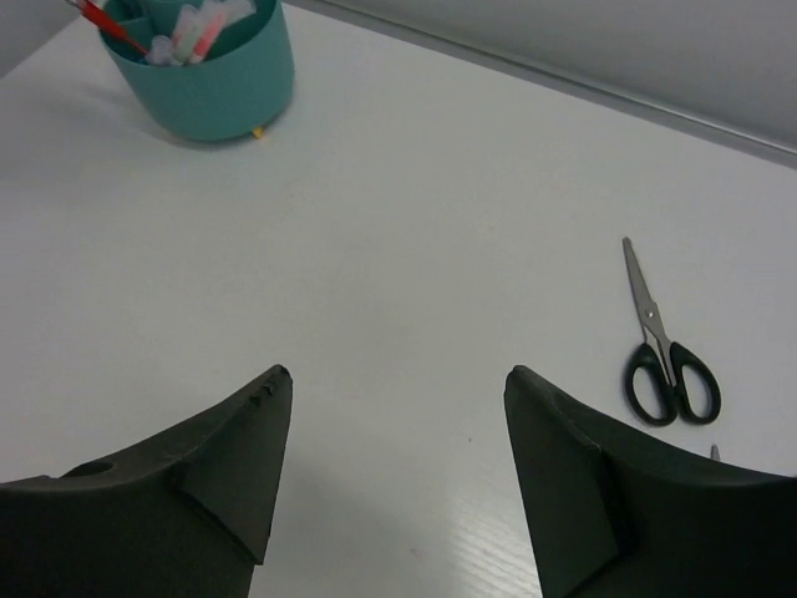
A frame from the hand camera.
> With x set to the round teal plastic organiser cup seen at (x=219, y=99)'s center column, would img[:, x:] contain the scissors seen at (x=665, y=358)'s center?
yes
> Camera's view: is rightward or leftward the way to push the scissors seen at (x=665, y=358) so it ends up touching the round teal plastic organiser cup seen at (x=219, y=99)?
leftward
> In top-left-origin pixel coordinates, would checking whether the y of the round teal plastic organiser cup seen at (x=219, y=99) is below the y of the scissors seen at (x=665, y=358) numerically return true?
yes
